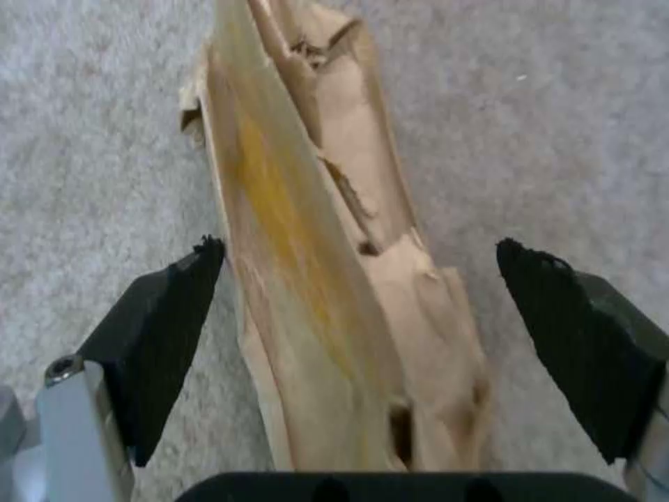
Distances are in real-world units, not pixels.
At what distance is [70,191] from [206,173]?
7.0cm

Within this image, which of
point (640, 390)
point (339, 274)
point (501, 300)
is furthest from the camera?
point (501, 300)

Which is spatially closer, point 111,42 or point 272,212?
point 272,212

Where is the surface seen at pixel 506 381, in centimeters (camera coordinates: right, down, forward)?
(7.1, 4.0, 14.1)

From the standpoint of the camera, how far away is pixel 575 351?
0.088 metres

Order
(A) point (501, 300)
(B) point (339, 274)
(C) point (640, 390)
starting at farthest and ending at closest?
(A) point (501, 300)
(B) point (339, 274)
(C) point (640, 390)

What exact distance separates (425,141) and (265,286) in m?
0.087

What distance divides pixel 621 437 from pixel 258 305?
0.106 metres

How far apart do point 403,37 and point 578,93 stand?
80 mm

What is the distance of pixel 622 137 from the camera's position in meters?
0.149

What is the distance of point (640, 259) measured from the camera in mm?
143

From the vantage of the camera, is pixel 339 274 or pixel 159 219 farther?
pixel 159 219

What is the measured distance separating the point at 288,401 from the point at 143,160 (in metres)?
0.115

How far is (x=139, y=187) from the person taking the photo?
163 mm

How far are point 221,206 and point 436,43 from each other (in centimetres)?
11.3

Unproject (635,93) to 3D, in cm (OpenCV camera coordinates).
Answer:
(13.2, -5.3, 15.0)

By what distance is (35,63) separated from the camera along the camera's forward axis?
6.87 inches

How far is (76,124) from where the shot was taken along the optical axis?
0.169m

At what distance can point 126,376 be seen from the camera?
70 millimetres

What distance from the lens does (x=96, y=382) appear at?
6.5cm

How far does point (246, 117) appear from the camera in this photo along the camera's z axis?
4.79 inches

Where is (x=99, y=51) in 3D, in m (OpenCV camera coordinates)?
(-0.121, -0.077, 0.173)
